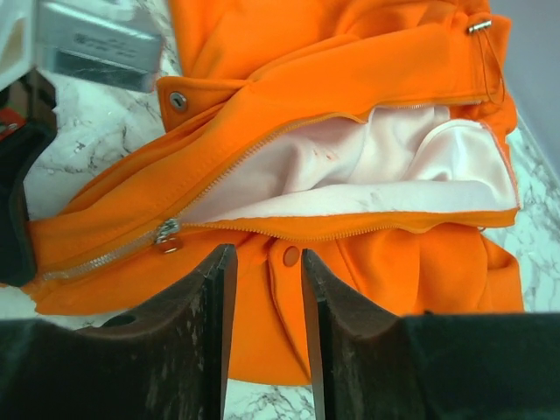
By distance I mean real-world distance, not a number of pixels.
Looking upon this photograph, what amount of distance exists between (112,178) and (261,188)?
3.71 inches

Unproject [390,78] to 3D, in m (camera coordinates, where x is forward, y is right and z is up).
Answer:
(0.296, 0.094, 0.116)

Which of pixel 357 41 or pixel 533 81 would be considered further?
pixel 533 81

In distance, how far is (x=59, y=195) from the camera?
251mm

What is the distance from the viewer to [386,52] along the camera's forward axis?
280mm

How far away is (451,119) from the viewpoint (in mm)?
373

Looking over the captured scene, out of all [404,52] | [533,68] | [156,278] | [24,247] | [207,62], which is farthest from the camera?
[533,68]

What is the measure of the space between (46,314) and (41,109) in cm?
14.4

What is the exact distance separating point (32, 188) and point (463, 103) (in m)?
0.42

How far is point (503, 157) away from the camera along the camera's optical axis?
0.37 m

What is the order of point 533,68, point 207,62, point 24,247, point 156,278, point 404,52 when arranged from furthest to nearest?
point 533,68 > point 404,52 > point 207,62 > point 156,278 > point 24,247

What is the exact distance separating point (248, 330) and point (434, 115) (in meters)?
0.30

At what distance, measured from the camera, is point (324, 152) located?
24.2 cm

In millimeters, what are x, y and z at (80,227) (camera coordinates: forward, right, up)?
(191, -114, -9)

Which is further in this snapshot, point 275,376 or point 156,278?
point 275,376

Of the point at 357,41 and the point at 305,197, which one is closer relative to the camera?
the point at 305,197

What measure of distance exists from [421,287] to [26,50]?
13.15 inches

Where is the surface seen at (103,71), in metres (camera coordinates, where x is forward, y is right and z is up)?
(0.126, -0.067, 0.053)

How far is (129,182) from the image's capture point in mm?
191

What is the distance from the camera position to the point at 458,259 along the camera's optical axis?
336mm

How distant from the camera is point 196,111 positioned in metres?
0.22

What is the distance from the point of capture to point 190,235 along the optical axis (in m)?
0.22

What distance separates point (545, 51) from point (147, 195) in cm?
54.8
